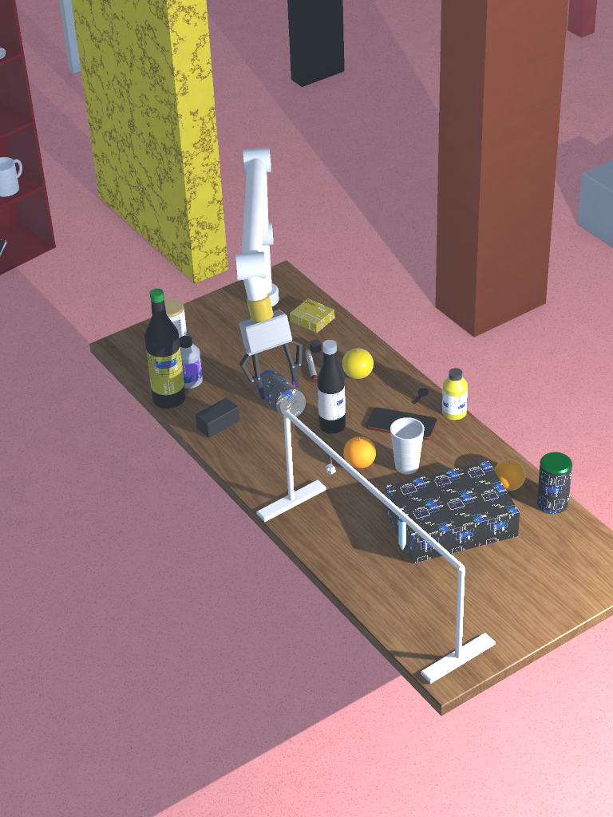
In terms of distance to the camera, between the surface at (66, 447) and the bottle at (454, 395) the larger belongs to the surface at (66, 447).
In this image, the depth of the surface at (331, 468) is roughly three hundred twenty-two centimetres.
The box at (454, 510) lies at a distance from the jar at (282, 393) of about forty-four centimetres.
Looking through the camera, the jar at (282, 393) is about three hundred forty-five centimetres away.
